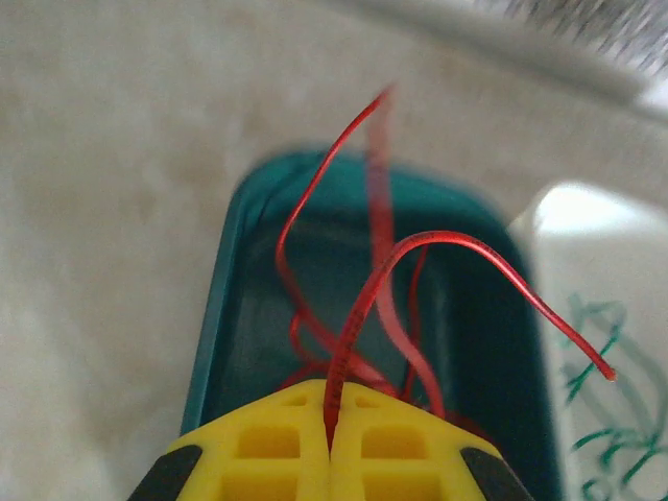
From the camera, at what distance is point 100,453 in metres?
0.182

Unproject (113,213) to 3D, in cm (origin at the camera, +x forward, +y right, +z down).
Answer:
(22.7, -11.9, -2.3)

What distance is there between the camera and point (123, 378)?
0.197 m

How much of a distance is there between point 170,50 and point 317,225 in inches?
6.47

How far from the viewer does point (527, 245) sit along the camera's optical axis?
0.231 m

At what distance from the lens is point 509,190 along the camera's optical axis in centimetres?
34.3

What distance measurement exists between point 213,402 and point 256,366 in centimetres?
2.8

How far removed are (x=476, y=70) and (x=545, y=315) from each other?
0.924ft

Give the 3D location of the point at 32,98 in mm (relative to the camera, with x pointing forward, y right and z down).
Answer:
(237, -172, -91)

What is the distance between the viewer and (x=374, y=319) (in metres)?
0.249

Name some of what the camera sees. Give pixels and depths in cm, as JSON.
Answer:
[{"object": "teal tub", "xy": [221, 292], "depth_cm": 16.3}, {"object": "white tub", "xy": [585, 224], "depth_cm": 30.0}]

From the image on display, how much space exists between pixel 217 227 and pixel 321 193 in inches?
2.60

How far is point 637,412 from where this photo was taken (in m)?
0.290

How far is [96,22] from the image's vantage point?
0.893 feet

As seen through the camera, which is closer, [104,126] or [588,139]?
[104,126]

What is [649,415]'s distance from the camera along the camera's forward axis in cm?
28.9

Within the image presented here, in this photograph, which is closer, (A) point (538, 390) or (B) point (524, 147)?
(A) point (538, 390)

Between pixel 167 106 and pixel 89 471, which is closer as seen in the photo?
pixel 89 471
